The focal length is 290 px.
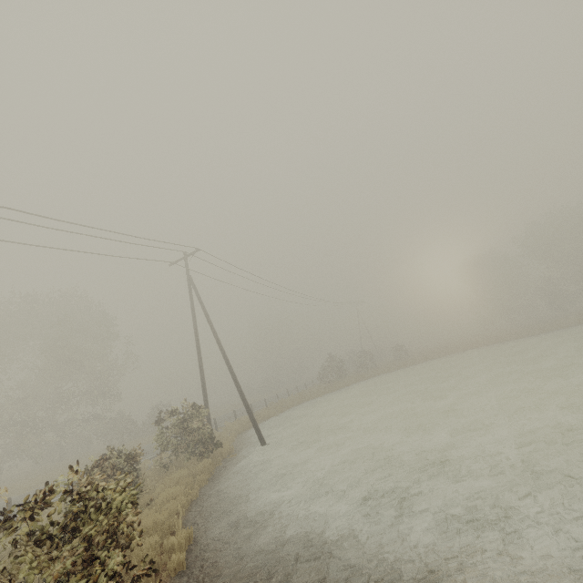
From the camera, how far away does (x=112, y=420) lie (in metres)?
31.6

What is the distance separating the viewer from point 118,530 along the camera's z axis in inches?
188

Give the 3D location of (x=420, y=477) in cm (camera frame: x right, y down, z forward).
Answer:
(327, 473, 740)

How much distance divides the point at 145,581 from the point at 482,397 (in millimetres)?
14275

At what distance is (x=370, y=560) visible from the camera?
4852mm

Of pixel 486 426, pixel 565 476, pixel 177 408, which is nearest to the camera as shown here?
pixel 565 476

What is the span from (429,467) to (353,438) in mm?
4964

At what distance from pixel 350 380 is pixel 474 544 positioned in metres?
30.6

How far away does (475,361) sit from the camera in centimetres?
2570

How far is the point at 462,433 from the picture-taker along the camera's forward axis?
9.85 meters

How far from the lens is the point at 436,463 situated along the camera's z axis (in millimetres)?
8023

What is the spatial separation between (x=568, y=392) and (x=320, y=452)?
9.89 metres

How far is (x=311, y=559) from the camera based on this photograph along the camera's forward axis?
207 inches

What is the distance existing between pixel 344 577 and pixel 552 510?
3.74m

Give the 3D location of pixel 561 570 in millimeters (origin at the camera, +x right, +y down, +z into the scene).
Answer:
(3534, 3654, 3814)

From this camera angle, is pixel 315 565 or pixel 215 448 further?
pixel 215 448

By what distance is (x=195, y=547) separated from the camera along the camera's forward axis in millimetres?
6695

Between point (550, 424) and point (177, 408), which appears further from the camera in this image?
point (177, 408)

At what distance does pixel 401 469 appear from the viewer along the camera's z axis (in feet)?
26.8

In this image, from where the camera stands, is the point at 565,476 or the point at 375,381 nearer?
the point at 565,476

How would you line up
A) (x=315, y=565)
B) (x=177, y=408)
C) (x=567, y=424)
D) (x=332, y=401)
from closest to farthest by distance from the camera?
(x=315, y=565) < (x=567, y=424) < (x=177, y=408) < (x=332, y=401)

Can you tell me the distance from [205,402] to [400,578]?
1480cm

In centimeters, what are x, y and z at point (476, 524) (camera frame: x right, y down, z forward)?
(326, 409, 512)
